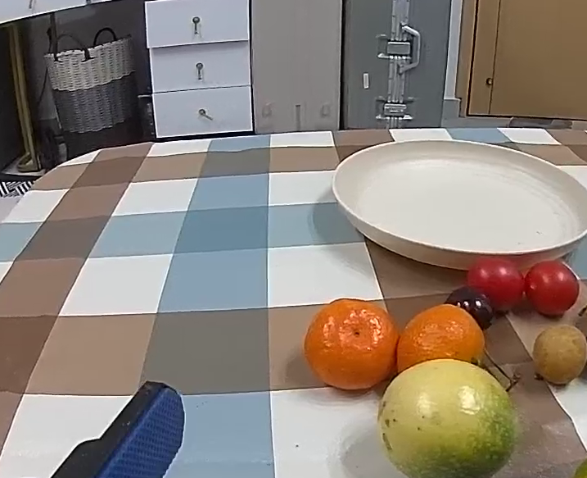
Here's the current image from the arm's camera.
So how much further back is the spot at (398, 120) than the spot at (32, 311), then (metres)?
1.50
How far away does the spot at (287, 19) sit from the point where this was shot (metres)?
1.68
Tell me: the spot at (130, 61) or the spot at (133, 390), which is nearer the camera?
spot at (133, 390)
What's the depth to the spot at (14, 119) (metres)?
2.03
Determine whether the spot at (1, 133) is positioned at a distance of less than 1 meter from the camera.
no
